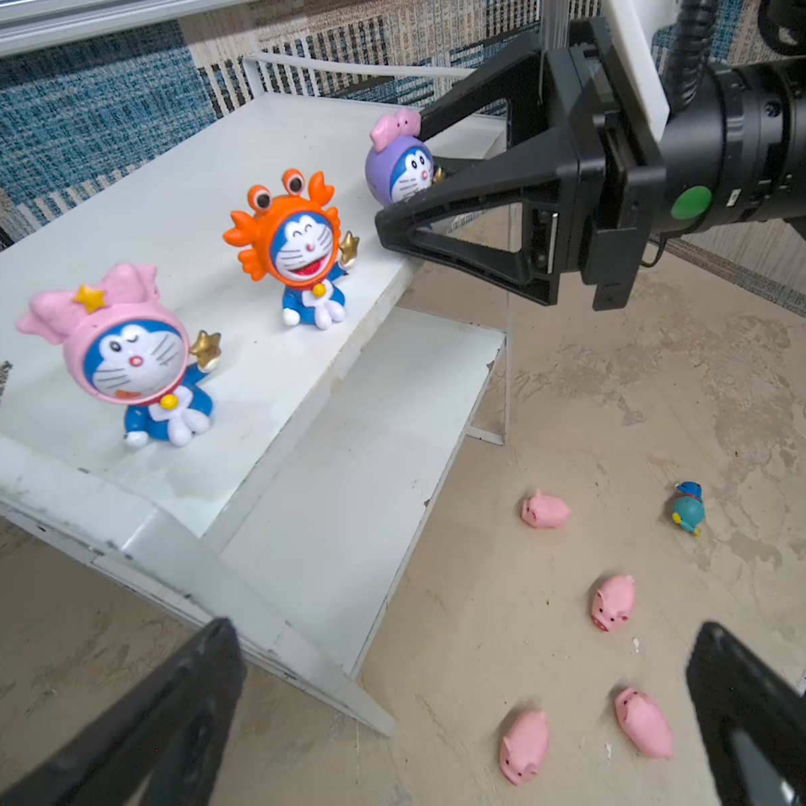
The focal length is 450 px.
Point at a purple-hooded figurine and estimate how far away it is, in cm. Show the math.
Location: (399, 160)
Opposite edges: (365, 166), (426, 147)
Size in pixels = √((426 - 365)² + (166 - 147)²) = 64 px
Actual size ≈ 2.6 cm
Distance = focal length · actual size / size in pixels = 450 · 2.6 / 64 = 18.3 cm
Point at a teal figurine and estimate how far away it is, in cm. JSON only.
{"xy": [686, 510], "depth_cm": 45.3}
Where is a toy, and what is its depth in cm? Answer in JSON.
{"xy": [122, 337], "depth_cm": 12.0}
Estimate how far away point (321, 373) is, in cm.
16.1
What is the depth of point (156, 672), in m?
0.070
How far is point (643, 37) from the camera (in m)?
0.142
